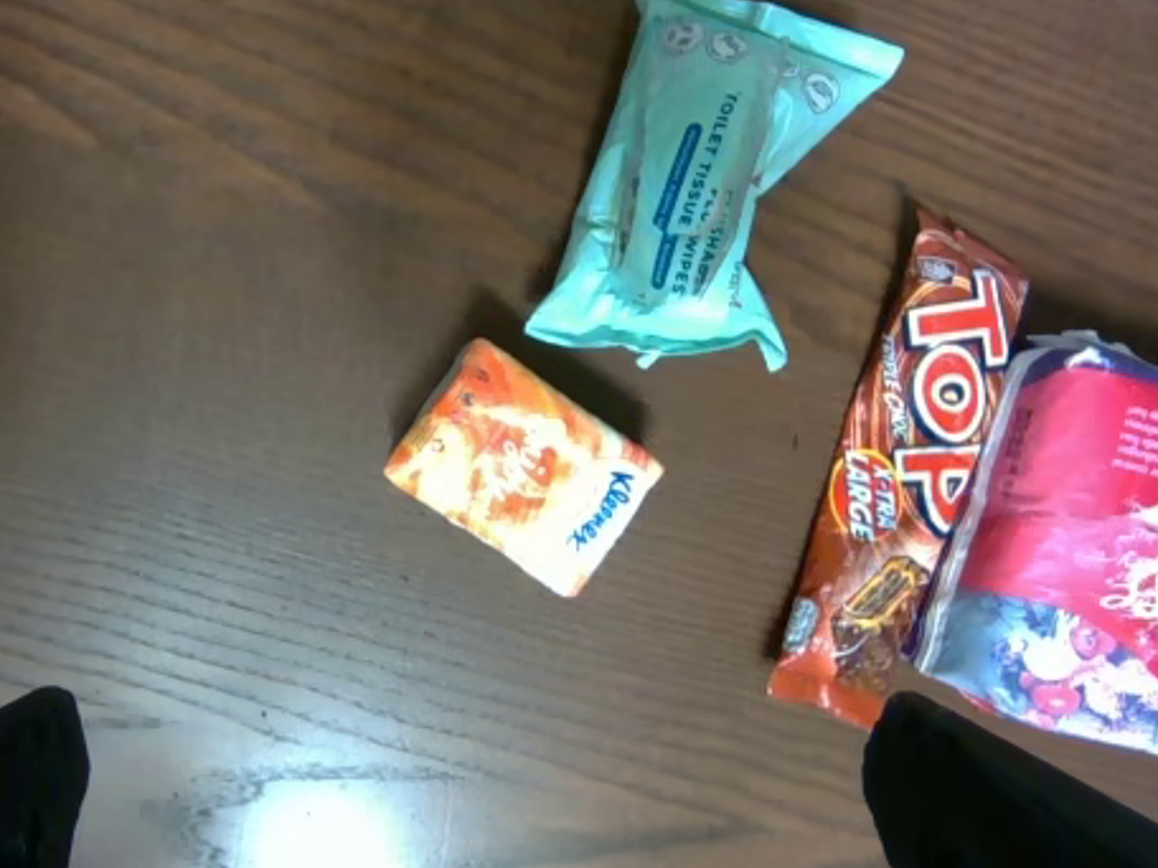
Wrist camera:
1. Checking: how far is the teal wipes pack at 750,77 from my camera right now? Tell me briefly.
Somewhere near 0.240 meters.
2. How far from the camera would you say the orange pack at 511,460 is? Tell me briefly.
0.256 meters, roughly.
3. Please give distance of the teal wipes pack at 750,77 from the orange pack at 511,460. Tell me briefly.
Close to 0.133 meters.
